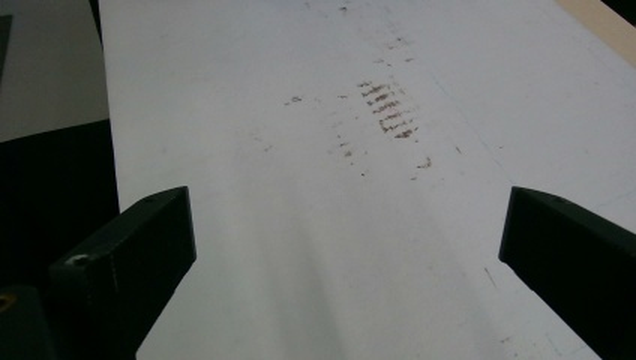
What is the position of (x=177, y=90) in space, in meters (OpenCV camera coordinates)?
(-0.132, -0.084, 0.306)

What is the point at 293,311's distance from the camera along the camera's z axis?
0.22m

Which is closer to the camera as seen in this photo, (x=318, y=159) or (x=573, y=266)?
(x=573, y=266)

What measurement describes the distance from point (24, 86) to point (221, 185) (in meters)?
1.35

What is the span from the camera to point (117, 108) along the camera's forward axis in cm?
29.5

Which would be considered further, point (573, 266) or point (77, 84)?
point (77, 84)

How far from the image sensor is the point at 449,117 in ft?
0.97

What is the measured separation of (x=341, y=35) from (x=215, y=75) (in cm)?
13.9

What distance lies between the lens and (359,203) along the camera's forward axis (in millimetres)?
254

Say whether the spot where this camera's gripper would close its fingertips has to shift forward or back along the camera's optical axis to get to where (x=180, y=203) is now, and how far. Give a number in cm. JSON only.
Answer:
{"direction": "back", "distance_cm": 2.5}

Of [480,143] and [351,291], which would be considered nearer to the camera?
[351,291]

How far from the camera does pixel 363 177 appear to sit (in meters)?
0.27

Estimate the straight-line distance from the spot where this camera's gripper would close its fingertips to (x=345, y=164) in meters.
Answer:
0.16

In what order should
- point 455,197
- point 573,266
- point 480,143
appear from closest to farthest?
1. point 573,266
2. point 455,197
3. point 480,143

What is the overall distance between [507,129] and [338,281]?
0.668 feet

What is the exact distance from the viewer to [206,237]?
241 mm

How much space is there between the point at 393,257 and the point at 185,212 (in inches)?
6.99

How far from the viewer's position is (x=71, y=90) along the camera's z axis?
3.762ft

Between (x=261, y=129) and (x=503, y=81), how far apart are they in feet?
0.78

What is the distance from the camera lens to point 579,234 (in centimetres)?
7.3

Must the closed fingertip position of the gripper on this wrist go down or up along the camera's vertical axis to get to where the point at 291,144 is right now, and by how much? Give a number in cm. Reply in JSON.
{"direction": "up", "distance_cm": 3.6}

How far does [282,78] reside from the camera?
12.41 inches

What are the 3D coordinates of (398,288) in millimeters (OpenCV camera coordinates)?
(56, 75, 224)

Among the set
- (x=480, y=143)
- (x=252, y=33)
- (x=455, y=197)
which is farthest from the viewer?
(x=252, y=33)

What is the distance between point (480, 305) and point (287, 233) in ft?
0.47

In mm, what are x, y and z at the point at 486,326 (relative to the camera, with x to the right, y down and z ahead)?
(111, 96, 213)

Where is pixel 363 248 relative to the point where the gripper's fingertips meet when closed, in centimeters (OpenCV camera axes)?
(2.5, 4.3, 12.5)
